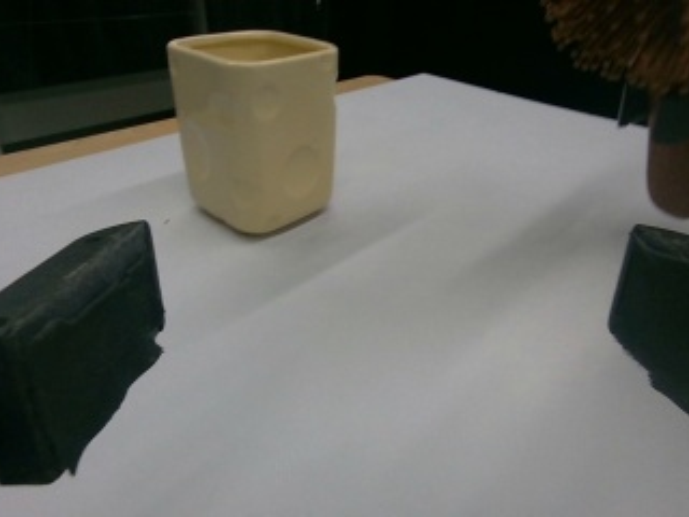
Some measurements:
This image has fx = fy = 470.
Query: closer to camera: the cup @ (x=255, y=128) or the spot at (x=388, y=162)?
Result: the cup @ (x=255, y=128)
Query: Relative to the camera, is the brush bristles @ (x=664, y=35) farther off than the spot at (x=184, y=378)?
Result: no
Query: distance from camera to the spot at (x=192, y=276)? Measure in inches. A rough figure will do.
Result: 11 in
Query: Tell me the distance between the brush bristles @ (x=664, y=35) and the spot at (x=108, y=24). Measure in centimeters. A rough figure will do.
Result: 200 cm
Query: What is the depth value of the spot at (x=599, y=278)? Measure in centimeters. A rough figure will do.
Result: 29 cm
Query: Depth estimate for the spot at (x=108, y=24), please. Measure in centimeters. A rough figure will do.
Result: 173 cm
